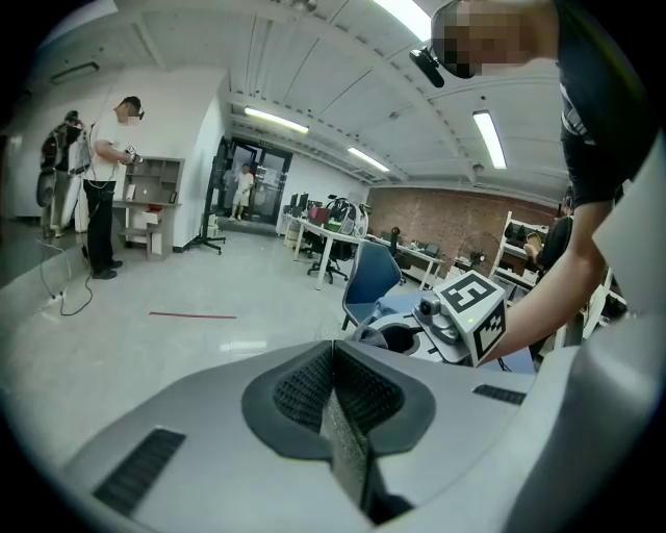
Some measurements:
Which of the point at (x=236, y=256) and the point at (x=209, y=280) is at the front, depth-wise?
The point at (x=209, y=280).

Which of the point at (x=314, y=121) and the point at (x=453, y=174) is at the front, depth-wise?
The point at (x=314, y=121).

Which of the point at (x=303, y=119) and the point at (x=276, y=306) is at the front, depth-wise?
The point at (x=276, y=306).

